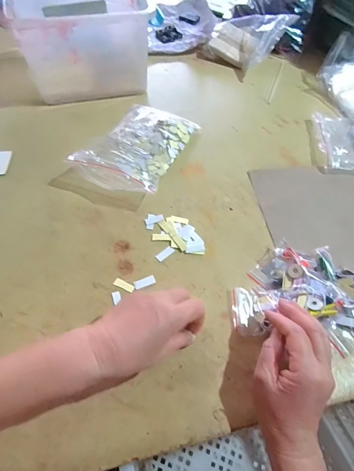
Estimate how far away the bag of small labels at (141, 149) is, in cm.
52.5
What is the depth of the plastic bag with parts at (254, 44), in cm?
71.4
